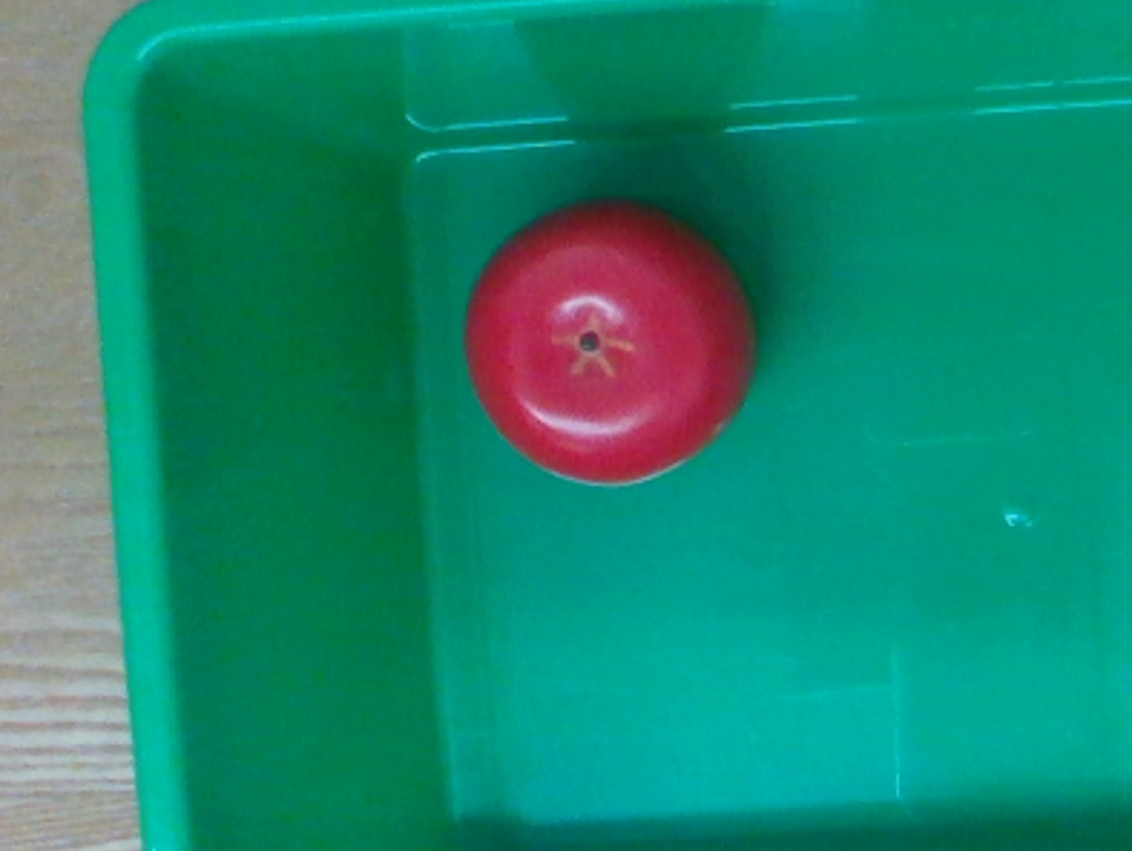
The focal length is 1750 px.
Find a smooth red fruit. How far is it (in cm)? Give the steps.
Pixel: (607, 326)
Endpoints: (483, 405), (735, 279)
Apparent span = √((735 - 483)² + (405 - 279)²) = 282 px
Actual span ≈ 7.1 cm
Distance from the camera = focal length × actual span / apparent span = 1750 × 7.1 / 282 = 44.1 cm
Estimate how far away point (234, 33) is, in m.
0.379
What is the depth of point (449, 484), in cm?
50.8
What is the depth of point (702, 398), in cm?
43.9
